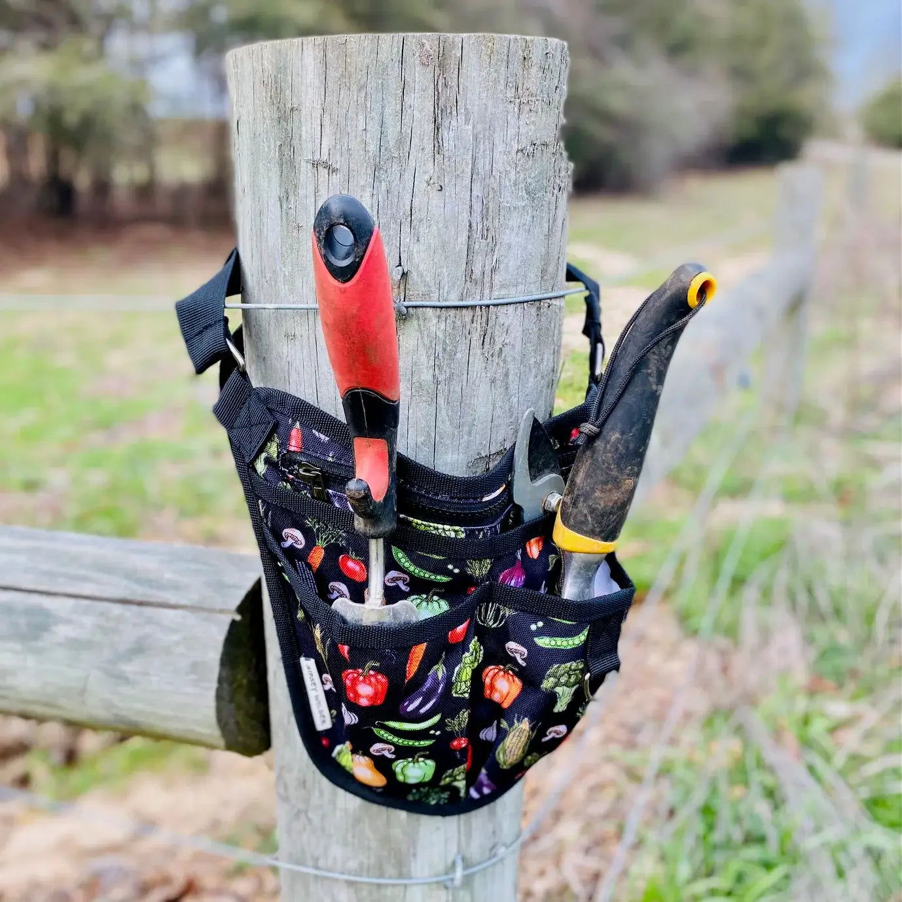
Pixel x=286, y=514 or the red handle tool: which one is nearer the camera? The red handle tool
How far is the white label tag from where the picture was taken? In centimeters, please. Approx. 57.1 centimetres
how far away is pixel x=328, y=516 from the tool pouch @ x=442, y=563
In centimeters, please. Approx. 5.1 centimetres
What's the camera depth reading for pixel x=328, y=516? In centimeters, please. Approx. 52.5 centimetres
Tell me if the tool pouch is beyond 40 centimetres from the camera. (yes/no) Yes
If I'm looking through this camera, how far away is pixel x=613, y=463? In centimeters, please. Approx. 52.1 centimetres
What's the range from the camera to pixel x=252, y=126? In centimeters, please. Approx. 52.7 centimetres
